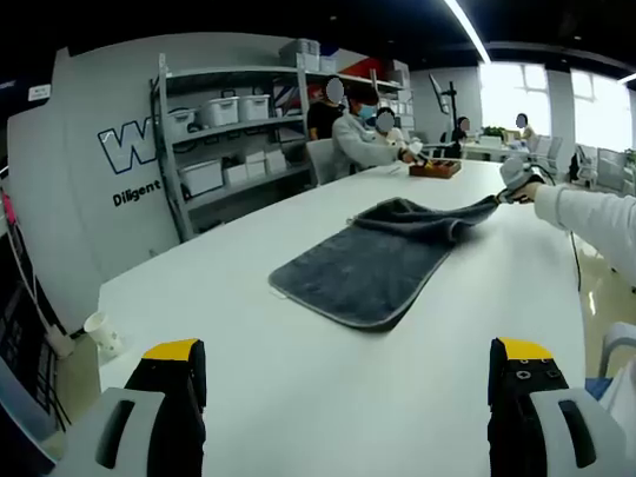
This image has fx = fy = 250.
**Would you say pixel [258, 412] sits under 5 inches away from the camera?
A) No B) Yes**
A) No

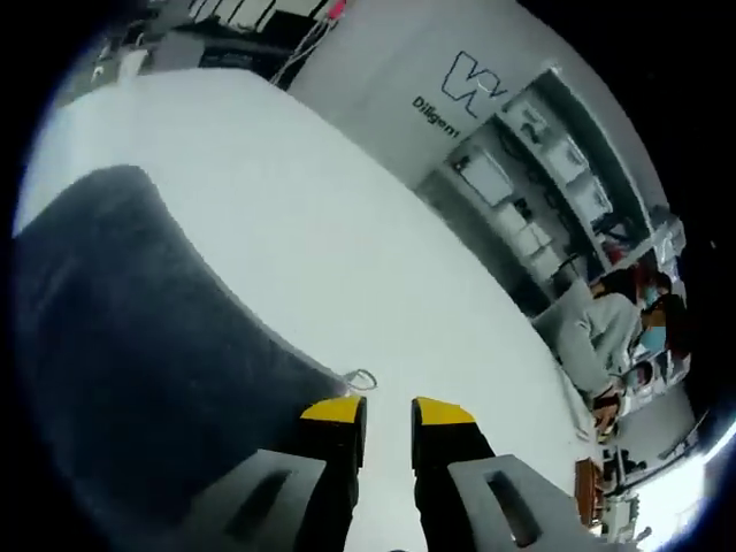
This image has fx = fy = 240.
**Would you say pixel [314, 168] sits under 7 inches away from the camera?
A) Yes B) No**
B) No

